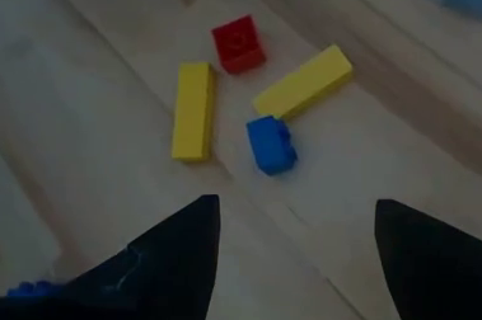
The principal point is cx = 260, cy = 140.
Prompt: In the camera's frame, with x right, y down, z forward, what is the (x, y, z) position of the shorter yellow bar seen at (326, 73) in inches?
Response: [1.7, -1.8, 11.3]

